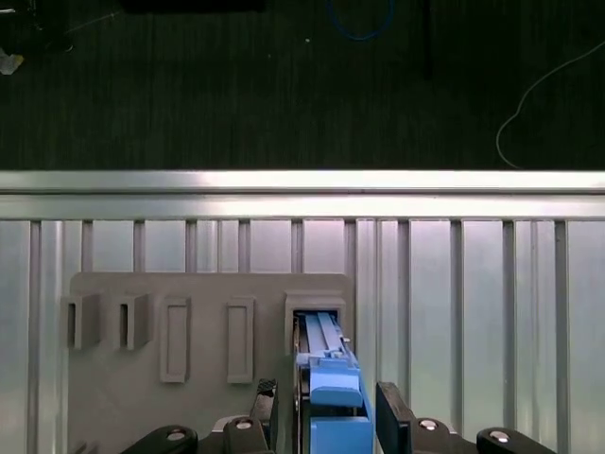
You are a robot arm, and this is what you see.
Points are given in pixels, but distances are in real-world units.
Input: need distance pixel column 492, row 302 to pixel column 524, row 77
Answer in a sentence.
Output: In the real scene, pixel column 492, row 302 and pixel column 524, row 77 are separated by 1093 mm, point to point.
Input: Quick one: depth of pixel column 173, row 161? Answer in a sentence.
Output: In camera coordinates, pixel column 173, row 161 has a depth of 1086 mm.
Input: Between pixel column 492, row 302 and pixel column 350, row 152, which is further from where the shot was taken? Answer in a sentence.
Output: Of pixel column 350, row 152 and pixel column 492, row 302, the more distant from the viewpoint is pixel column 350, row 152.
Input: Tell me how much more distant pixel column 524, row 77 is than pixel column 85, row 205. Answer in a sentence.
Output: Subtracting the depth of pixel column 85, row 205 from that of pixel column 524, row 77 gives 818 mm.
Input: What depth would a depth sensor at the camera report for pixel column 389, row 110? Answer in a sentence.
Output: The image puts pixel column 389, row 110 at a depth of 1088 mm.
Input: Measure how far pixel column 173, row 161 and pixel column 389, row 110 are from each other. Answer in a sentence.
Output: distance from pixel column 173, row 161 to pixel column 389, row 110 is roughly 648 mm
